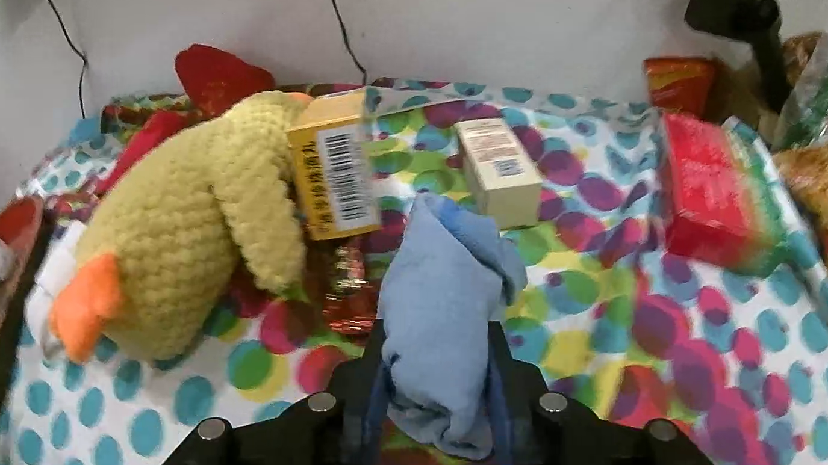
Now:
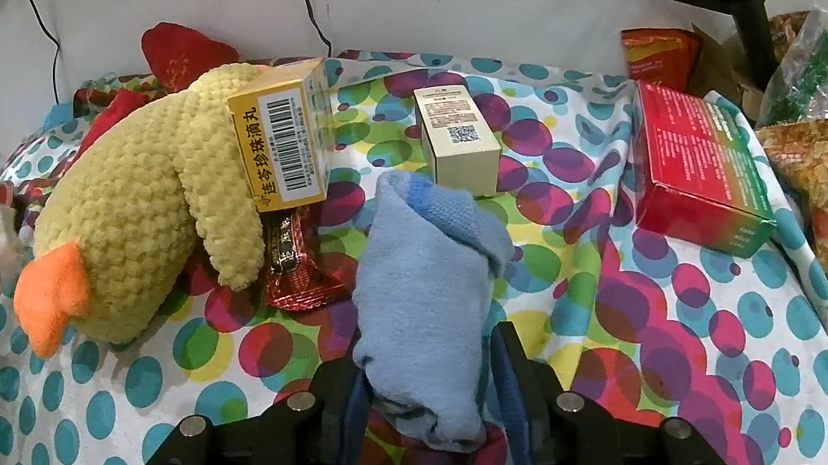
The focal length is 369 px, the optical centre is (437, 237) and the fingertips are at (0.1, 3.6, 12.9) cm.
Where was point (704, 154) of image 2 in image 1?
[725, 182]
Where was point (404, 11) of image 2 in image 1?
[439, 41]
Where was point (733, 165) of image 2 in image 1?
[751, 191]
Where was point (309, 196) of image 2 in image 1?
[364, 226]
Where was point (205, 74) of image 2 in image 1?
[245, 99]
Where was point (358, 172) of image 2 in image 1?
[403, 201]
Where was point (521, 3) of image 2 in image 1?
[550, 31]
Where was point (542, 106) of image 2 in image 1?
[574, 138]
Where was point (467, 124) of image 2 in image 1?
[511, 158]
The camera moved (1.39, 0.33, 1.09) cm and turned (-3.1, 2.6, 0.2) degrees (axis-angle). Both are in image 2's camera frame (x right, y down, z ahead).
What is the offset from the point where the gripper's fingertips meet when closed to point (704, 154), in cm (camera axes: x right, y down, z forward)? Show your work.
Match in image 1: (725, 182)
Lens distortion: too large to triangulate
Estimated depth: about 15.2 cm
Right of the camera: about 13.9 cm
Down from the camera: about -4.3 cm
Offset = (right, down, depth) - fingertips = (13.9, -4.3, 15.2) - (0.1, 3.6, 12.9) = (13.8, -7.9, 2.3) cm
Is that point where the fingertips would close? no
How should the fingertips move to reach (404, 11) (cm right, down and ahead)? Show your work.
Match in image 1: (439, 41)
Lens distortion: too large to triangulate
Estimated depth: about 25.0 cm
Right of the camera: about -2.6 cm
Down from the camera: about -17.7 cm
Offset = (right, down, depth) - fingertips = (-2.6, -17.7, 25.0) - (0.1, 3.6, 12.9) = (-2.7, -21.3, 12.1) cm
Is that point where the fingertips would close? no
